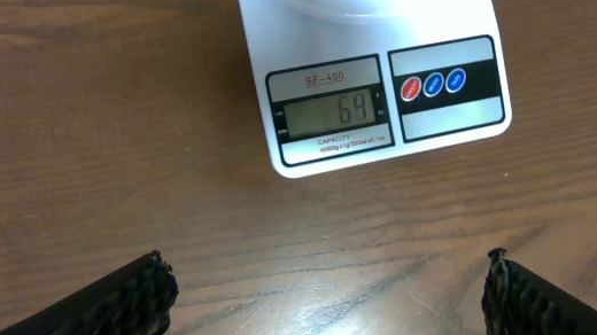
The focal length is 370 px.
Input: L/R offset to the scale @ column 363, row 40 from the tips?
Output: Right: 1.8 centimetres
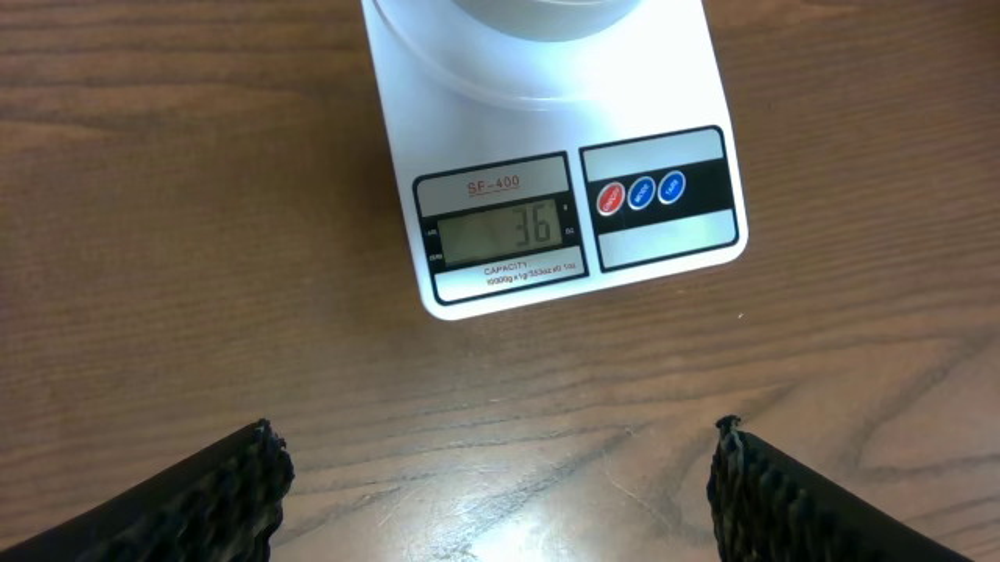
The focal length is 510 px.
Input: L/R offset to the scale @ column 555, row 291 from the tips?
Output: Right: 2.3 centimetres
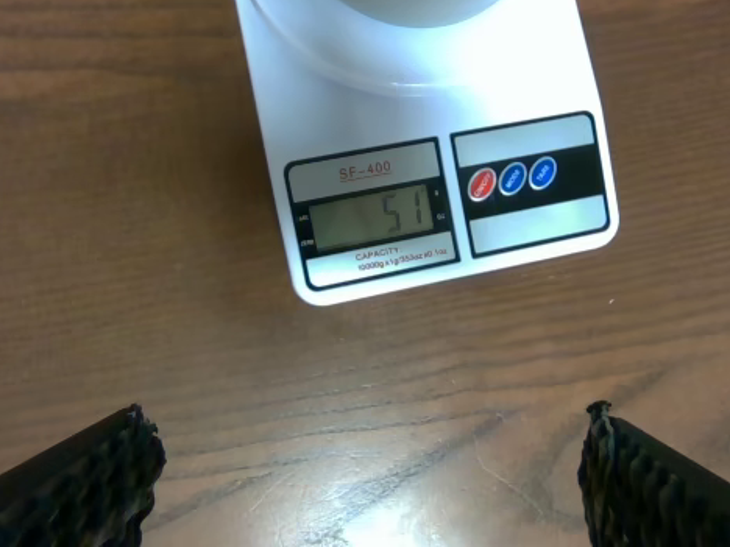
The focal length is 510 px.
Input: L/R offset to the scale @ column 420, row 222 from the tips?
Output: Right: 2.0 centimetres
